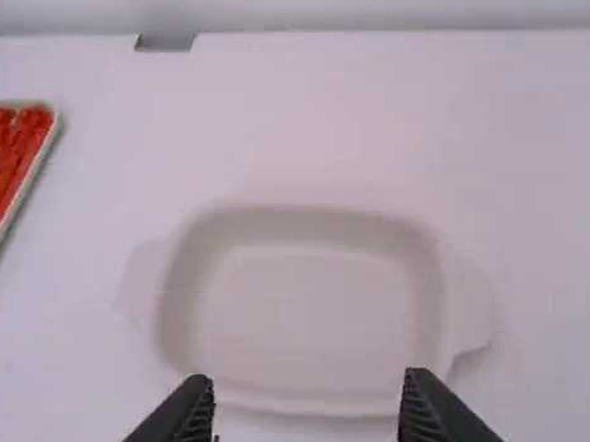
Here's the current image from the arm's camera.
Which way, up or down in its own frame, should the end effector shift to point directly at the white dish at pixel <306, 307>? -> Down.
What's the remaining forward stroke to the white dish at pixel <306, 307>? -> Roughly 21.5 centimeters.
